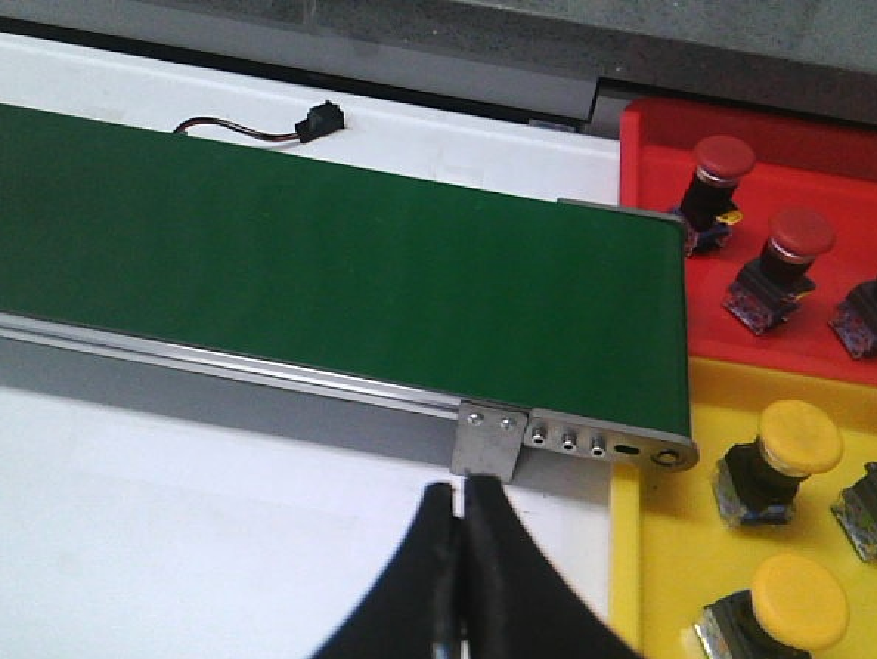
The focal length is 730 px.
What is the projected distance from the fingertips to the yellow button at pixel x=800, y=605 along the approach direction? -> Around 13.5 centimeters.
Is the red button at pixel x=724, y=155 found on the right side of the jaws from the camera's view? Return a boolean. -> True
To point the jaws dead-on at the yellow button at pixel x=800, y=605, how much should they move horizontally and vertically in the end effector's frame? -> Right by 13.1 centimeters and down by 12.7 centimeters.
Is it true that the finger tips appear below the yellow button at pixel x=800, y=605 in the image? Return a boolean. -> False.
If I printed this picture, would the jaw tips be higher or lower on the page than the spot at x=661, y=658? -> Higher.
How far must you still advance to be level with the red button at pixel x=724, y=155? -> Around 37.5 centimeters.
